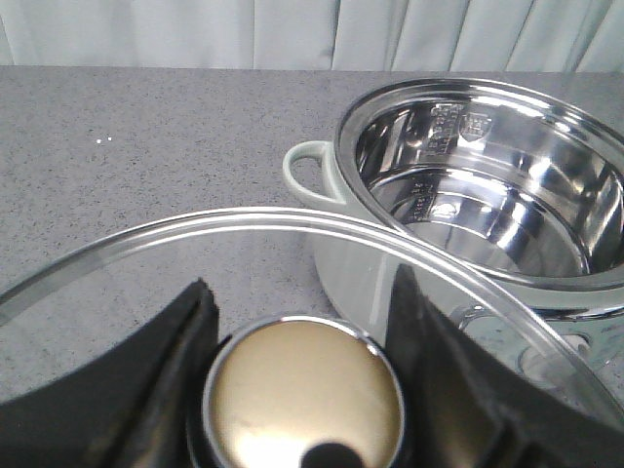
At what distance from the camera does the spot at pixel (466, 279) appear? Use a full sentence.
Answer:
In this image, the depth of the spot at pixel (466, 279) is roughly 0.185m.
distance from camera to the spot at pixel (501, 278)? Use a full sentence.
Answer:
From where the picture was taken, the spot at pixel (501, 278) is about 0.254m away.
what depth is the spot at pixel (332, 190) at
Use a full sentence.
Answer:
Looking through the camera, the spot at pixel (332, 190) is about 0.321m away.
the depth at the spot at pixel (306, 65)? Use a full sentence.
Answer:
In this image, the depth of the spot at pixel (306, 65) is roughly 0.707m.
What's the distance from my viewpoint to the spot at pixel (78, 91)? Use a full sentence.
Answer:
The scene depth at the spot at pixel (78, 91) is 0.617m.
Let me know the depth of the spot at pixel (292, 142). Use a full sentence.
Answer:
The distance between the lens and the spot at pixel (292, 142) is 0.573m.
The spot at pixel (417, 260) is how far from the camera? Use a full sentence.
Answer:
The distance from the camera to the spot at pixel (417, 260) is 0.193m.
Estimate, in the real 3D scene, the distance from the spot at pixel (501, 278) to the spot at pixel (417, 260). Use a full sentence.
Answer:
The Euclidean distance from the spot at pixel (501, 278) to the spot at pixel (417, 260) measures 0.085m.
